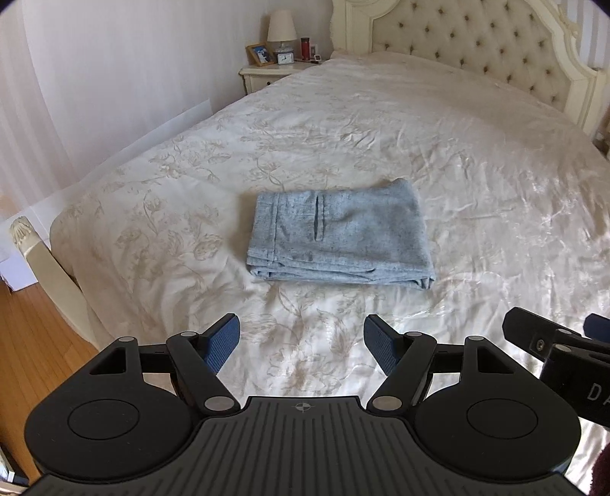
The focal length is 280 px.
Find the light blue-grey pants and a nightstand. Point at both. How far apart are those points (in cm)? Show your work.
Light blue-grey pants: at (337, 235), depth ≈ 47.2 cm
Nightstand: at (267, 73), depth ≈ 148.1 cm
Difference across the image ≈ 111.6 cm
Depth difference = 148.1 - 47.2 = 100.9 cm
Total distance = sqrt(difference across the image^2 + depth difference^2) = sqrt(111.6^2 + 100.9^2) = 150.5 cm
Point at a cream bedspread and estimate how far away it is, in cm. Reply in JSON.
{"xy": [439, 160], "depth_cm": 62.6}
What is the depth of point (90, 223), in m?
0.503
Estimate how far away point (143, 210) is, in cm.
53.2
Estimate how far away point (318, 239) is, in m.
0.467
